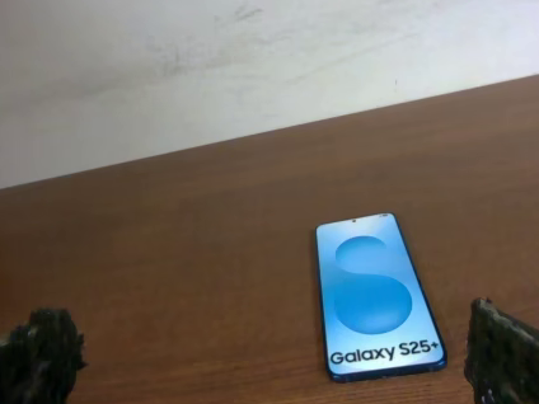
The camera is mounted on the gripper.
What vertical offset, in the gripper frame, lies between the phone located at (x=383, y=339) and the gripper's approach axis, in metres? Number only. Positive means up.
-0.143
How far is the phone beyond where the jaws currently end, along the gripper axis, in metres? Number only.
0.131
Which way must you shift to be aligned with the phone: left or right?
right
